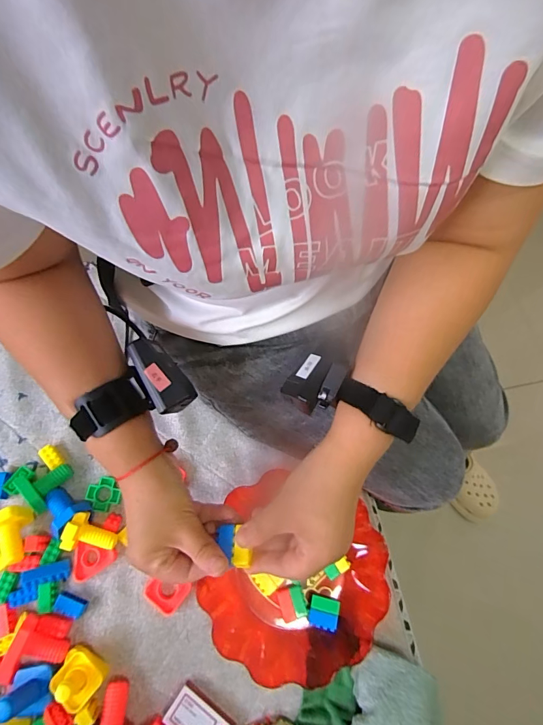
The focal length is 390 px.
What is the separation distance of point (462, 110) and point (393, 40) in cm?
4.1

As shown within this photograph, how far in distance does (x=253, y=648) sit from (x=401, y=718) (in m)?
0.157

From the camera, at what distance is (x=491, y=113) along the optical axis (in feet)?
0.548

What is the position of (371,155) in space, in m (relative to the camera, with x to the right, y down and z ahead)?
(0.048, -0.100, 0.188)

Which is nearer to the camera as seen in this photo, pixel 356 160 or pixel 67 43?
pixel 67 43

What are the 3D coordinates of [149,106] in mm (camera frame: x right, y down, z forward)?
(-47, -99, 149)

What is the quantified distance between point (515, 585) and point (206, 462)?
1.095m

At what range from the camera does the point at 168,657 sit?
429 mm

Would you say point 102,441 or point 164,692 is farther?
point 164,692

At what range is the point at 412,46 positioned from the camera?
0.158 m

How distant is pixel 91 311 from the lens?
33.1 cm

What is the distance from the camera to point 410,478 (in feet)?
1.430

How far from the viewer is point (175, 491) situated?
0.334 m

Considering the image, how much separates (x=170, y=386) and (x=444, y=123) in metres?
0.262

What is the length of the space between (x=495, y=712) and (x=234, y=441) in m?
1.132

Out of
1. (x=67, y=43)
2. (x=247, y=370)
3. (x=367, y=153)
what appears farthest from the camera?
(x=247, y=370)

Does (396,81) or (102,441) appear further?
(102,441)

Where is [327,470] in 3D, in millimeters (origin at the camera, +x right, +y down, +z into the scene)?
(44, 84, 303)

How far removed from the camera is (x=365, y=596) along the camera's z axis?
0.452 metres

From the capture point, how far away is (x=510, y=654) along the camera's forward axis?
3.411 ft

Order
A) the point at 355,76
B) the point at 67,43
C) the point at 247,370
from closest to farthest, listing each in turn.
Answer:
the point at 67,43
the point at 355,76
the point at 247,370

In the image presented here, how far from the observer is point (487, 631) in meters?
1.104

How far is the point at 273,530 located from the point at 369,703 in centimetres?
24.6
